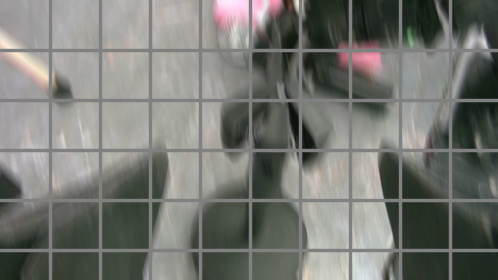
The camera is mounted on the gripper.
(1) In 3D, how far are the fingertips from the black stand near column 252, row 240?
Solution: 20.6 cm
